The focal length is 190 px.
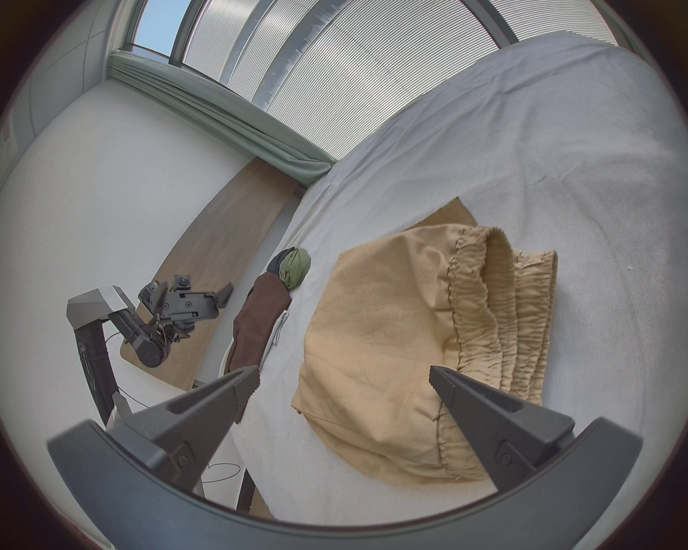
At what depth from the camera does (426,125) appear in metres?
0.393

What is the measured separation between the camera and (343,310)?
0.721 feet

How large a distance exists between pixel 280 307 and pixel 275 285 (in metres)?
0.087

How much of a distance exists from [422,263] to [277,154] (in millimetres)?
1315

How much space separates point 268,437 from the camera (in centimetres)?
24.3

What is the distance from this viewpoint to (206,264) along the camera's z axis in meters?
0.828

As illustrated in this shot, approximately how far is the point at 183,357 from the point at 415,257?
1.022 metres

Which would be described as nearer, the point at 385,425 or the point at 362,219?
the point at 385,425

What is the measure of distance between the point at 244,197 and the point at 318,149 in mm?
576

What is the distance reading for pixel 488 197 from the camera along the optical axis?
165 mm

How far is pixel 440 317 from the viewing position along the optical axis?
12.5 centimetres

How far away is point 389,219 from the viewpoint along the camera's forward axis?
30.1 cm

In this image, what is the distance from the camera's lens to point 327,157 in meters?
1.124

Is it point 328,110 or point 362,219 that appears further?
point 328,110

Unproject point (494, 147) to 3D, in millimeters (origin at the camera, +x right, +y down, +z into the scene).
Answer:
(216, -182, 183)

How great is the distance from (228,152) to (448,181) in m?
1.484

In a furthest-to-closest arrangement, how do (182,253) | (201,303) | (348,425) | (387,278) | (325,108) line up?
(325,108) > (182,253) > (201,303) > (387,278) > (348,425)

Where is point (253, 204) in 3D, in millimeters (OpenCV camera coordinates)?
(-566, -456, 1070)

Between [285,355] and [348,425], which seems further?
[285,355]

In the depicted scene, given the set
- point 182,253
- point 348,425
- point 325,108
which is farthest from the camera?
point 325,108

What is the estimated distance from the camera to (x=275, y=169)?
48.01 inches

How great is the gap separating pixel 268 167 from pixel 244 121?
1.203 ft

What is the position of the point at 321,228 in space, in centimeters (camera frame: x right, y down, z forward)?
(-6.6, -14.3, 55.5)
